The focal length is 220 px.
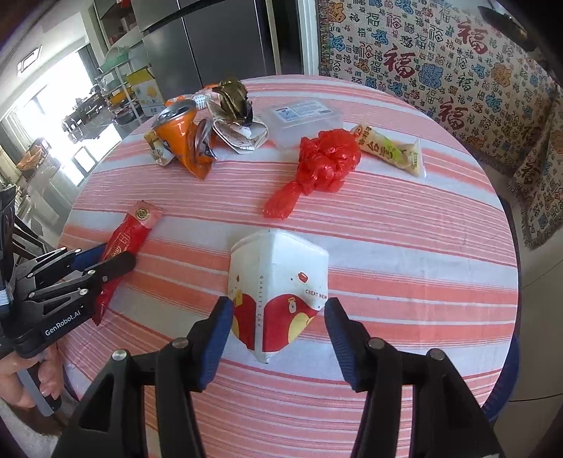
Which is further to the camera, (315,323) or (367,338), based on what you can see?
(315,323)

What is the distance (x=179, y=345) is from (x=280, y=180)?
175 mm

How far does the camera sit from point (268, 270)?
0.127 meters

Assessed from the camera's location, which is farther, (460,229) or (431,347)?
(460,229)

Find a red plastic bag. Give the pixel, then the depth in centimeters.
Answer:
(320, 166), 17.3 centimeters

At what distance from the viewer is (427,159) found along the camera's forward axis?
213mm

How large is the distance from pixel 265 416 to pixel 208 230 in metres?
0.160

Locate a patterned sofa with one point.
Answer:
(440, 70)

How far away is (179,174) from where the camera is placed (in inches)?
9.33

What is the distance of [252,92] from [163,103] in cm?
131.4

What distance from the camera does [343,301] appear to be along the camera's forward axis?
0.148 m

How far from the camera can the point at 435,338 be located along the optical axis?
125 millimetres

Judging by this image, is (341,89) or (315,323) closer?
(315,323)

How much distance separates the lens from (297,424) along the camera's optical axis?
0.111m

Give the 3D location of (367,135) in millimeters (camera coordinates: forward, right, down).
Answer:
(201, 96, -117)

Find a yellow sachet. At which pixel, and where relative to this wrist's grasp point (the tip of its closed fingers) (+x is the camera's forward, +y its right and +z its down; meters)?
[390, 152], offset (0.063, 0.117, -0.133)

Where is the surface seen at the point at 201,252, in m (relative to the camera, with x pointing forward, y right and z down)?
(0.179, -0.066, 0.007)

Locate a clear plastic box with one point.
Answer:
(302,120)

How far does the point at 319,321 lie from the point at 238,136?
19.8cm

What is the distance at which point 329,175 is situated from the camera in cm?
17.4

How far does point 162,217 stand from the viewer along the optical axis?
0.674ft
